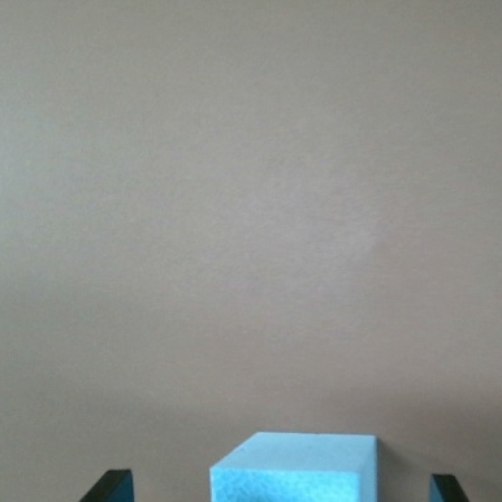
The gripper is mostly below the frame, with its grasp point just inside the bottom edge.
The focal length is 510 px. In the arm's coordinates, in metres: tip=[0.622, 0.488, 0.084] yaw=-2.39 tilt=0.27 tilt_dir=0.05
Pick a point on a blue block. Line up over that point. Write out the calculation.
Blue block: at (294, 494)
Where the gripper would land: (308, 458)
Error right in the image ≈ -0.004 m
Error up in the image ≈ -0.011 m
Image right, in the arm's axes = (cos(yaw), sin(yaw)) = (cos(-2.39), sin(-2.39)) = (-0.731, -0.683)
Image up, in the arm's axes = (-sin(yaw), cos(yaw)) = (0.683, -0.731)
Move = error right × image right + error up × image up = -0.004 × (-0.731, -0.683) + (-0.011) × (0.683, -0.731) = (-0.005, 0.011) m
Goal = tip + move = (0.622, 0.488) + (-0.005, 0.011) = (0.617, 0.499) m
Distance to move = √((-0.005)² + 0.011²) = 0.012 m
Already lined up (within 0.02 m)? 0.012 < 0.02, so yes
